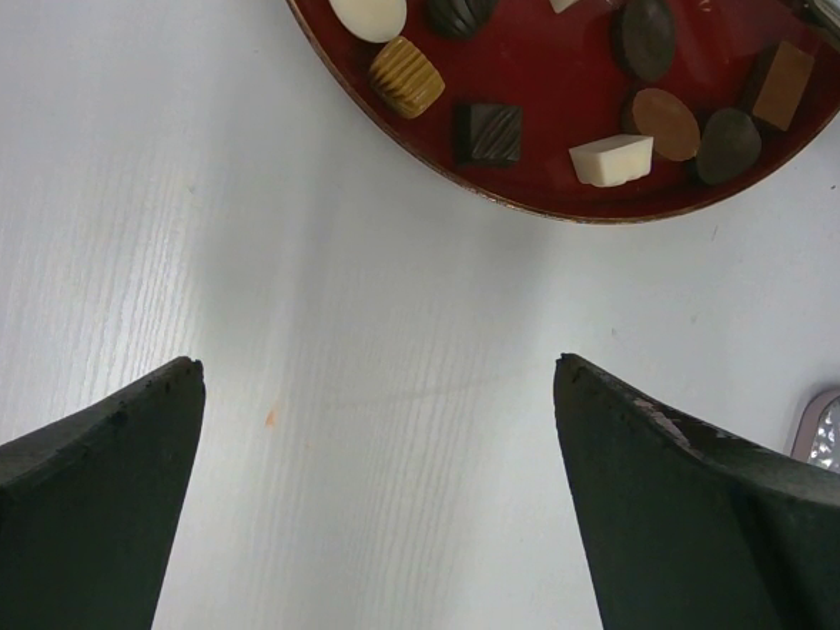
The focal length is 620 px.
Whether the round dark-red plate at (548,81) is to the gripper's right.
yes
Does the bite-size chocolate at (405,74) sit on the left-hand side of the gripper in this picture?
no
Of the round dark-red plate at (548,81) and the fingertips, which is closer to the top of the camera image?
the round dark-red plate at (548,81)
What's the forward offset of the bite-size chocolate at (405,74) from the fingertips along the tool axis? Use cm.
13.2 centimetres
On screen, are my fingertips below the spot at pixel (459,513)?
no
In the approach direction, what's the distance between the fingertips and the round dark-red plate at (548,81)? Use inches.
6.4 inches
